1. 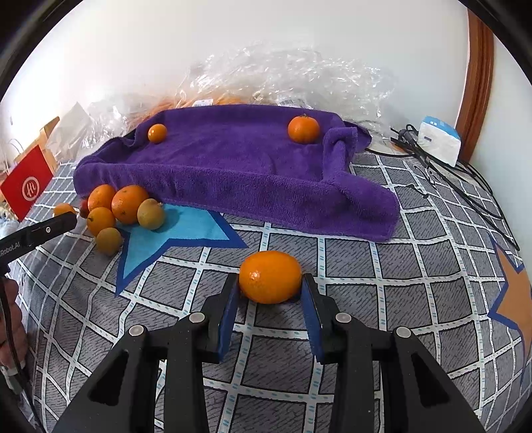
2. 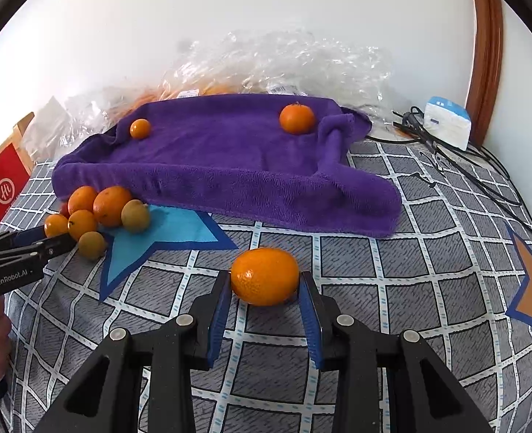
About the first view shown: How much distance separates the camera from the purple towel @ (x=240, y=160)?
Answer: Approximately 22.5cm
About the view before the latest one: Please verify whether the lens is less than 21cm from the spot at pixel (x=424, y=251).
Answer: Yes
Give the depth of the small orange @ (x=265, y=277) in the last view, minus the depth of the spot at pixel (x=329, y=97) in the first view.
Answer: -21.4cm
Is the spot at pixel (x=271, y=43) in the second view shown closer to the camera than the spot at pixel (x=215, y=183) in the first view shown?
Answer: No
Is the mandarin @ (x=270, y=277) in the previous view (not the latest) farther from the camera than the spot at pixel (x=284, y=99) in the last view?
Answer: No
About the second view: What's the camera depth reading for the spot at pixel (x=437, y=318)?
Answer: Approximately 10.0cm
